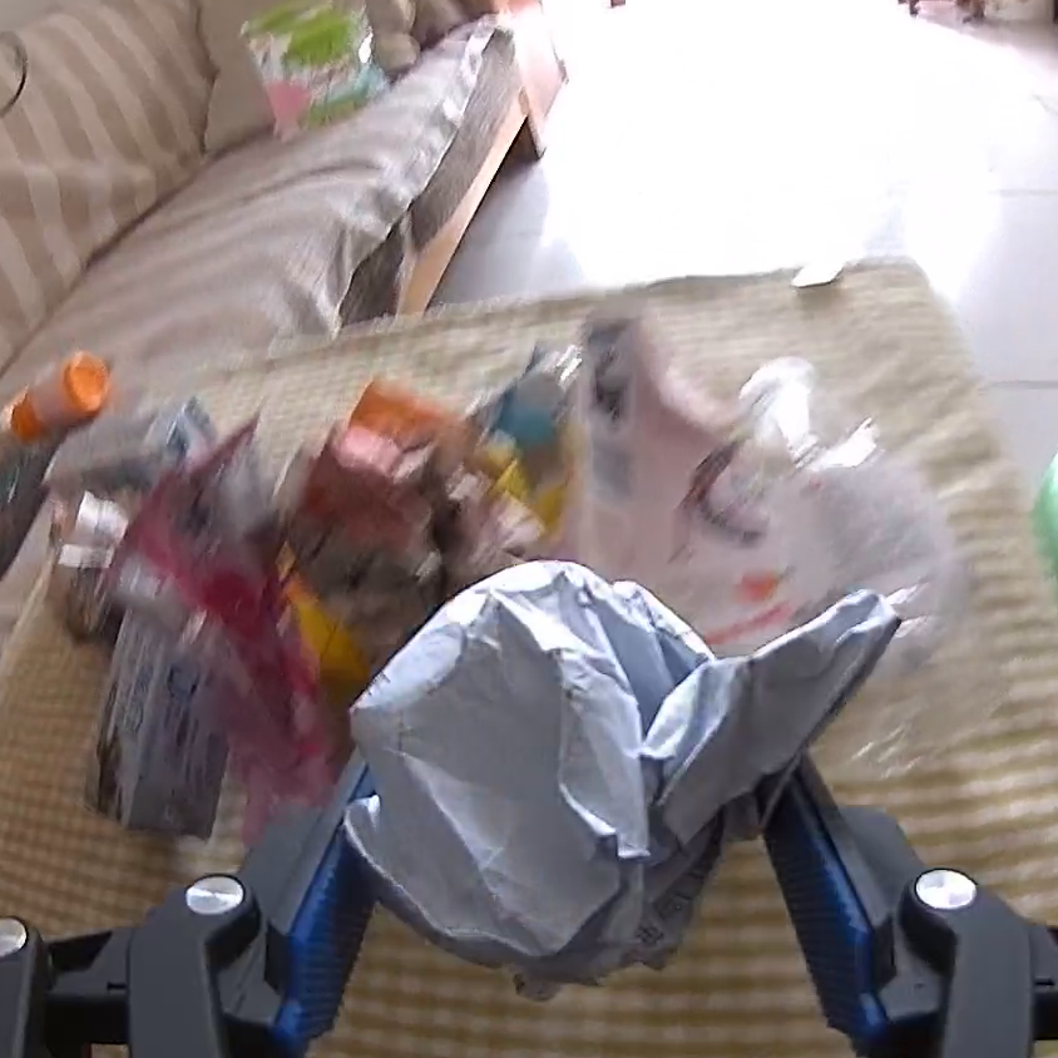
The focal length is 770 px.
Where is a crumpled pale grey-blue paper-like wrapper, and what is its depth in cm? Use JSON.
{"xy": [562, 754], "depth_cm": 9.1}
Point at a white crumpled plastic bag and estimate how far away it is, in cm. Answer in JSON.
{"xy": [762, 503], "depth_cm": 24.4}
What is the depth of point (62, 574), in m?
0.282
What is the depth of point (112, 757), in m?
0.247
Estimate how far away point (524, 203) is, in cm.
158.9
